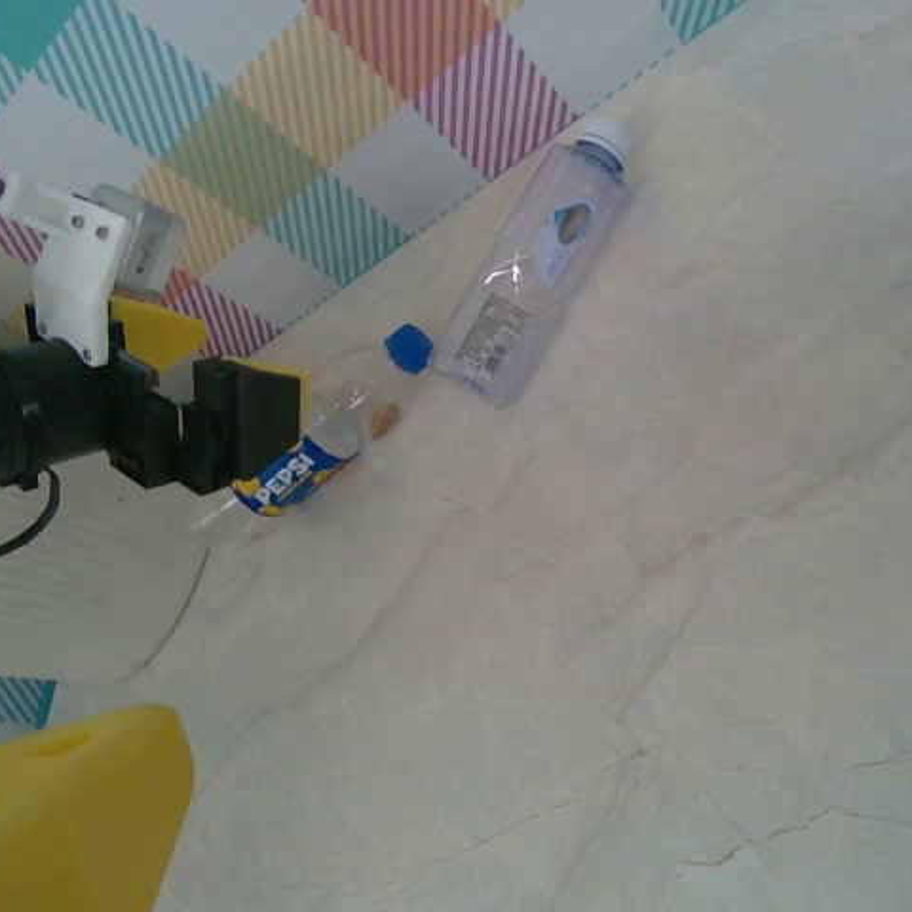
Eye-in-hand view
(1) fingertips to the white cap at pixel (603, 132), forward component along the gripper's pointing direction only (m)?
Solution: 0.410 m ahead.
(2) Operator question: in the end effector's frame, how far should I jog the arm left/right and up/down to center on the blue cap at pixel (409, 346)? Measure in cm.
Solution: Move 9.1 cm left and 7.5 cm down.
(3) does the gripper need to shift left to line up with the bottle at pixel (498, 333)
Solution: yes
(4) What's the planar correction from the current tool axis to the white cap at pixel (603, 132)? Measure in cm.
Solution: You'd move 3.0 cm right and 5.2 cm up.
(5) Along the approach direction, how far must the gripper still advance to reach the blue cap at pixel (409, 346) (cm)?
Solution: About 39.4 cm along the axis.
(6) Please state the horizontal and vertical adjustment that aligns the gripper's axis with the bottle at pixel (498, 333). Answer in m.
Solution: It's 0.030 m left and 0.051 m down in the gripper's frame.
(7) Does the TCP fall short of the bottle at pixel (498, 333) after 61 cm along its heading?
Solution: no
